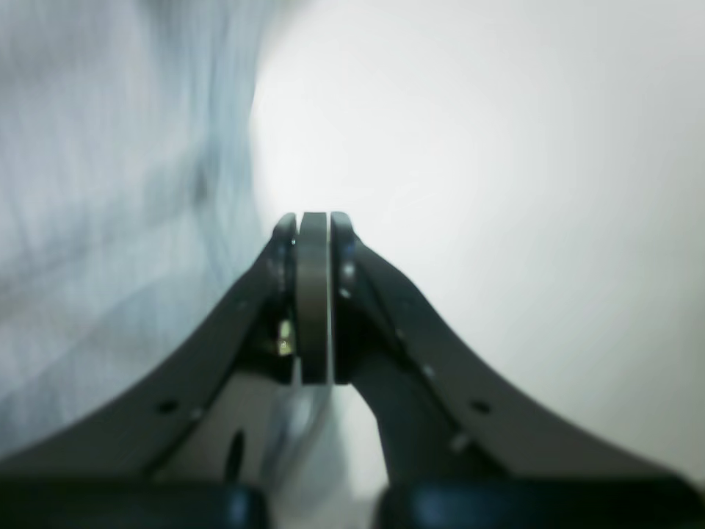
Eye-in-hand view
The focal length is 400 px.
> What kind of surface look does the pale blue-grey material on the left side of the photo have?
Soft, blurry and streaky, like fabric
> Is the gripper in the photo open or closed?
Closed
> distance camera point 171,112
A rough figure will do. Say it as you would aloud.
Seven inches
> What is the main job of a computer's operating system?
It manages the computer's hardware and lets other programs run on it.
> Between the spot at 40,220 and point 659,350, which is nearer the lens?
The spot at 40,220
> how far away is point 165,74 from the camera in this shot
A rough figure will do. Say it as you would aloud.
Six inches
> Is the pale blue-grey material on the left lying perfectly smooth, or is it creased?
Creased
